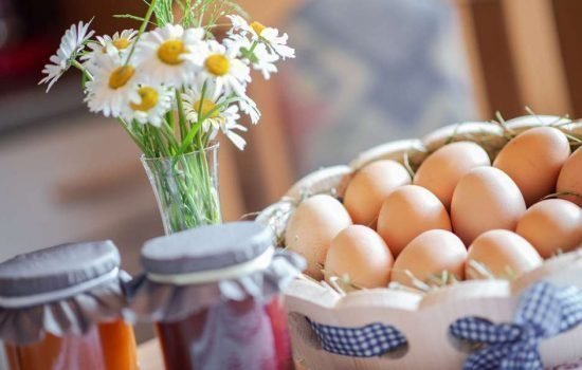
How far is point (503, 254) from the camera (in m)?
0.789
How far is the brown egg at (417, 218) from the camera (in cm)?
87.1
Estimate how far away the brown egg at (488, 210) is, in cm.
85.8
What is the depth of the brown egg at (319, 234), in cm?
89.4
